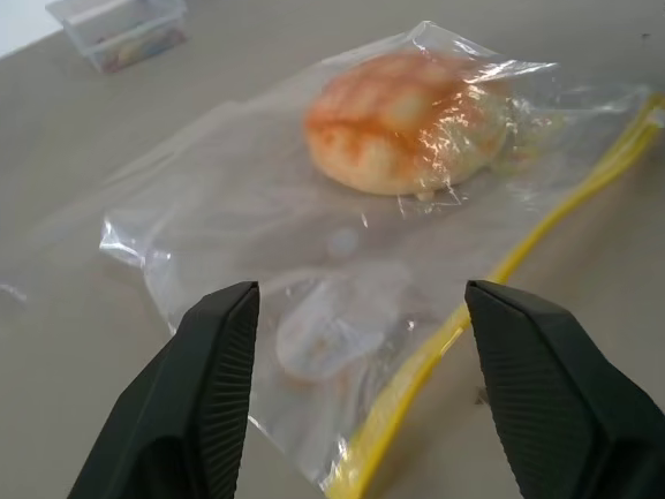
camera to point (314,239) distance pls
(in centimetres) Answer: Around 19.9 centimetres.
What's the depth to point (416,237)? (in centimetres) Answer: Around 18.7 centimetres.
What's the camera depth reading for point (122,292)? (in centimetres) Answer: Around 19.0 centimetres.
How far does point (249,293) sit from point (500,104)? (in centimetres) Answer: Around 16.7 centimetres.
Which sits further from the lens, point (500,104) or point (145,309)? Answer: Point (500,104).
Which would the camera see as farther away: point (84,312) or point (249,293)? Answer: Point (84,312).
